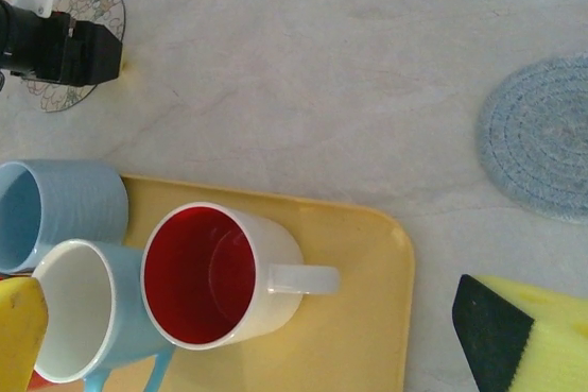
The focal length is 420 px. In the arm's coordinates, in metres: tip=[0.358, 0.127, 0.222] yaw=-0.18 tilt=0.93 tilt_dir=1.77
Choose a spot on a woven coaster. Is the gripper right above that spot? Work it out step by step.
Woven coaster: pixel (535, 140)
Where the gripper would land: (393, 304)
Offset right in the image ≈ 0.096 m
Offset up in the image ≈ 0.092 m
Image right, in the arm's axes = (cos(yaw), sin(yaw)) = (cos(-0.18), sin(-0.18)) = (0.984, -0.179)
Image up, in the arm's axes = (-sin(yaw), cos(yaw)) = (0.179, 0.984)
Move = offset right × image right + offset up × image up = 0.096 × (0.984, -0.179) + 0.092 × (0.179, 0.984) = (0.111, 0.073) m
Target = tip + move = (0.358, 0.127) + (0.111, 0.073) = (0.469, 0.200) m
Distance to move = √(0.111² + 0.073²) = 0.133 m
Lined up (within 0.02 m)? 0.133 ≥ 0.02, so no
